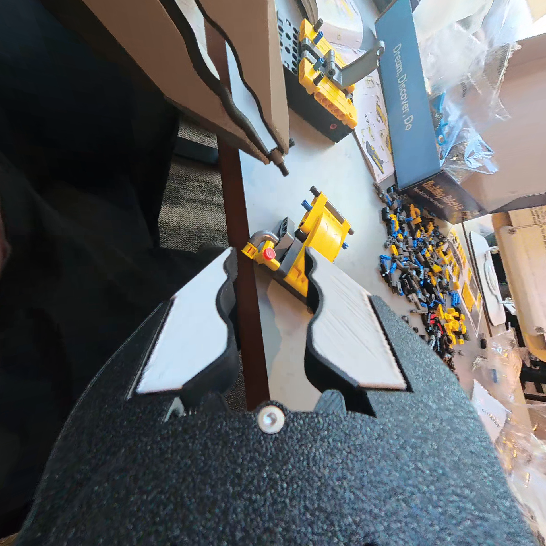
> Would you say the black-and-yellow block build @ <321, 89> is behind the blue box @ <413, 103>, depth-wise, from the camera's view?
no
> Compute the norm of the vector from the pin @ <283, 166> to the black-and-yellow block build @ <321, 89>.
10.9 cm
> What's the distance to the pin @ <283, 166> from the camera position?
14.5 cm
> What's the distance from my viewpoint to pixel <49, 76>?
21.2 cm
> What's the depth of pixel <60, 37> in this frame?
21.3 cm
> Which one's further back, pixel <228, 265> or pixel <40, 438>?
pixel <40, 438>
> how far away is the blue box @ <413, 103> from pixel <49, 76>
42.6 cm
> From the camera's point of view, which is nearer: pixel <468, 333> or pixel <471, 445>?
pixel <471, 445>
